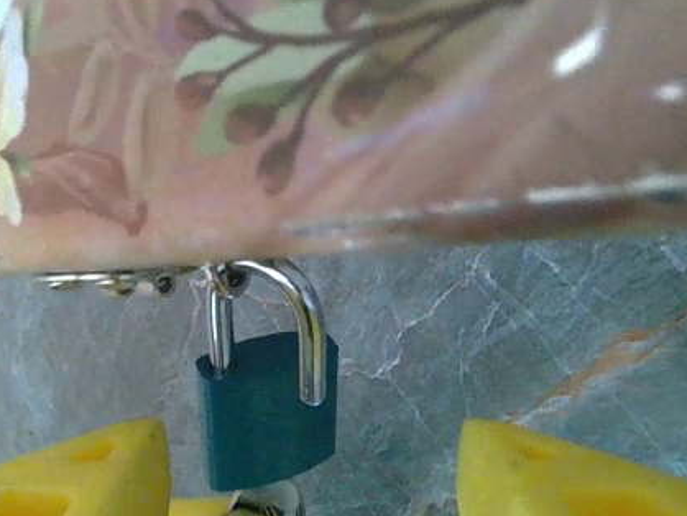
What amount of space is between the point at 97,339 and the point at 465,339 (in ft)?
0.58

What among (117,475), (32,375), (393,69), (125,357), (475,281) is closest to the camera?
(393,69)

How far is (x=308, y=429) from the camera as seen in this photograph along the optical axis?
114mm

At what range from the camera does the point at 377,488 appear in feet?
0.55

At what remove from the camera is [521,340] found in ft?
0.42

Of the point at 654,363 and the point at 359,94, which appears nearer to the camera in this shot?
the point at 359,94

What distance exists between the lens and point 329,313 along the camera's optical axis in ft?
0.54

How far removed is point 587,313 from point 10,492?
9.5 cm

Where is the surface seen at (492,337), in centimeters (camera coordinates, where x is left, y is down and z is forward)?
(-3.0, 1.6, 13.3)

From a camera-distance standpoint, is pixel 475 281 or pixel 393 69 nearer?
pixel 393 69

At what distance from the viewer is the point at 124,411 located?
0.843ft

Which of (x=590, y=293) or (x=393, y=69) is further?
(x=590, y=293)

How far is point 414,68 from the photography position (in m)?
0.05

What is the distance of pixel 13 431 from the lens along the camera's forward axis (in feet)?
1.18

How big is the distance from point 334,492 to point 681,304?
106 mm

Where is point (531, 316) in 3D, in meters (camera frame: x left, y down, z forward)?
(-0.036, 0.011, 0.126)

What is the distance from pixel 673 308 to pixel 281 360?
6.5cm

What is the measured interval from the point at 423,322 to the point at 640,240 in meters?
0.05

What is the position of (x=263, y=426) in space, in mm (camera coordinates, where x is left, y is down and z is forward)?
(14, 28, 111)

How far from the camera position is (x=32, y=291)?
301mm

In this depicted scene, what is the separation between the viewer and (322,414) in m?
0.12

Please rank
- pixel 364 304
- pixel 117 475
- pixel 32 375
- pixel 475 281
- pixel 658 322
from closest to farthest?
1. pixel 117 475
2. pixel 658 322
3. pixel 475 281
4. pixel 364 304
5. pixel 32 375
